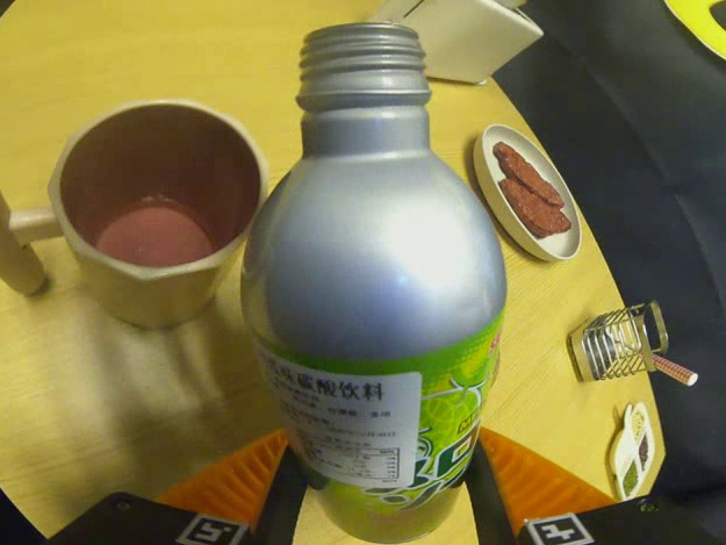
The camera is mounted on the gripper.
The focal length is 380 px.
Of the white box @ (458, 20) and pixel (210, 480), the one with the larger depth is the white box @ (458, 20).
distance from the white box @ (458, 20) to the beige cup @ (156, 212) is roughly 383 mm
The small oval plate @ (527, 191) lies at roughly 425 mm from the camera.
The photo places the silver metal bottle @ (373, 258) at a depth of 68 mm.
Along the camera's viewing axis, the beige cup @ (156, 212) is 205 mm out.
